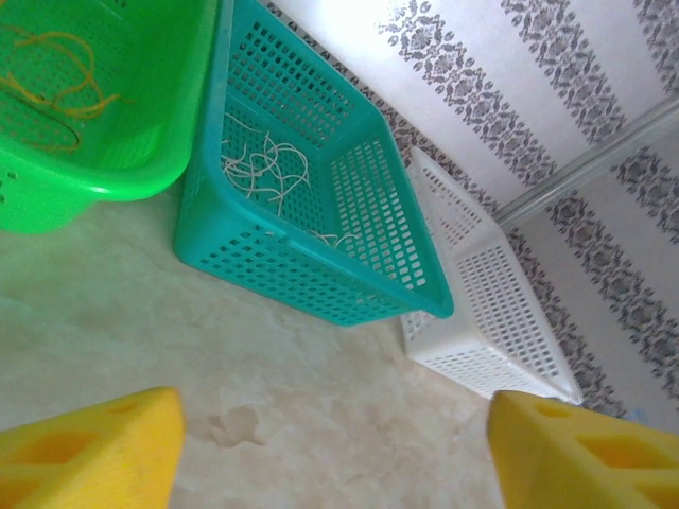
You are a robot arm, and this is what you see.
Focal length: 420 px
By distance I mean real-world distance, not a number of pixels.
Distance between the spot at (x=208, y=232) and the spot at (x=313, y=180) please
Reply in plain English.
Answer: Around 282 mm.
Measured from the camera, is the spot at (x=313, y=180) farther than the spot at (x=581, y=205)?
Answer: no
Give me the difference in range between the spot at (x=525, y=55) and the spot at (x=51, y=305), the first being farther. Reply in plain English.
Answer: 388 mm more distance.
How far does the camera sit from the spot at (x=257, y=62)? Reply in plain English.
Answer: It's 496 mm away.
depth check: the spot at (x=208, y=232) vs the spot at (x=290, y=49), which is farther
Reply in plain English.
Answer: The spot at (x=290, y=49) is the more distant one.
